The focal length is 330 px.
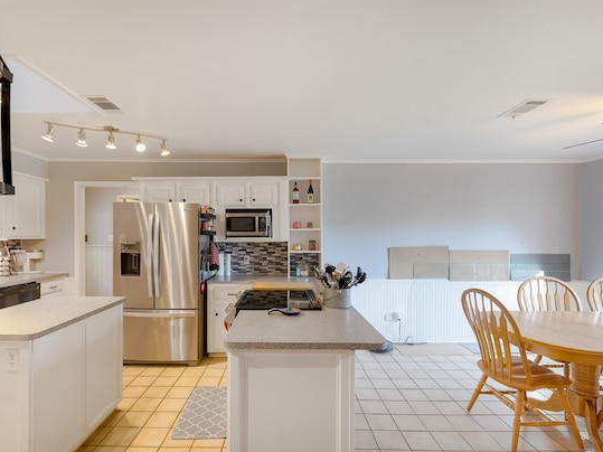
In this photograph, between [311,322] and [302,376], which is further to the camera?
[311,322]

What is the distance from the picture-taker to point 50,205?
421 centimetres

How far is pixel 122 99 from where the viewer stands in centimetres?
231

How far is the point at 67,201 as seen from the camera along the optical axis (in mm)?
4218

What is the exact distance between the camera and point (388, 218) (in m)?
4.57

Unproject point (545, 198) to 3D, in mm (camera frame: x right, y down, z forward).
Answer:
(3256, -369, 4681)

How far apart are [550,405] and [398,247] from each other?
243cm

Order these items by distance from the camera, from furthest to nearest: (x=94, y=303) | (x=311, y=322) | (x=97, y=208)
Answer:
(x=97, y=208), (x=94, y=303), (x=311, y=322)

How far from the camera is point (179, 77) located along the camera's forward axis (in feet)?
6.64

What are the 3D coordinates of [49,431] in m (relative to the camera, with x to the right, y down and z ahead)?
(-1.38, 1.12, 1.75)

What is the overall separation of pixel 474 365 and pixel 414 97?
295 centimetres

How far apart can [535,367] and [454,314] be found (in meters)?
1.93

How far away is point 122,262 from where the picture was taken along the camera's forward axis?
351cm

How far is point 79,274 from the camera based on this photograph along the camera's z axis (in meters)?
4.23

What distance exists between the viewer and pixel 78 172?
4.25 m

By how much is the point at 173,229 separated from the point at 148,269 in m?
0.50

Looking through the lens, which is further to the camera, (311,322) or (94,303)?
(94,303)

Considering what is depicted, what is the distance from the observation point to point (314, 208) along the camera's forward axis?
14.4 ft

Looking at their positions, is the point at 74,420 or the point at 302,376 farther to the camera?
the point at 74,420

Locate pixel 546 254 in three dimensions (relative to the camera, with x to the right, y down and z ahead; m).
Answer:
(3.26, 0.38, 4.66)

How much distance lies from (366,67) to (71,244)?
4.21 meters

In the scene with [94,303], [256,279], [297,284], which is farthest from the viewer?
[256,279]

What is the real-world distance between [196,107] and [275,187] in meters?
1.73
